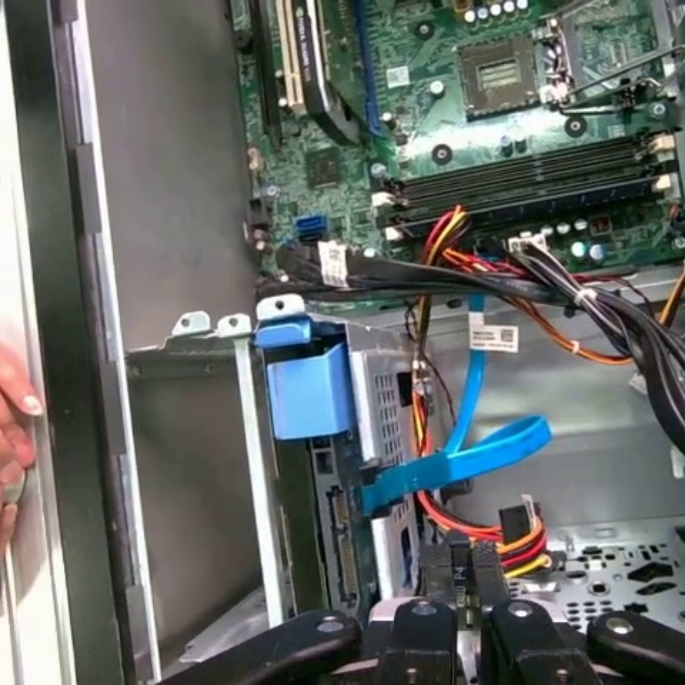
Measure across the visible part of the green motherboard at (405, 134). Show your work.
Real span ≈ 24.4 cm
Edge pixels: (247, 134), (671, 134)
Span in pixels = 671 - 247 = 424 px
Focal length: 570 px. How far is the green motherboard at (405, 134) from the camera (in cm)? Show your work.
Depth = focal length * real span / span in pixels = 570 * 24.4 / 424 = 32.8 cm
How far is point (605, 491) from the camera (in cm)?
31.8
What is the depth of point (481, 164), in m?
0.312
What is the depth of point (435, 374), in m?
0.299
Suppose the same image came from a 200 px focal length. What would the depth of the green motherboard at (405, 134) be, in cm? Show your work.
Depth = focal length * real span / span in pixels = 200 * 24.4 / 424 = 11.5 cm
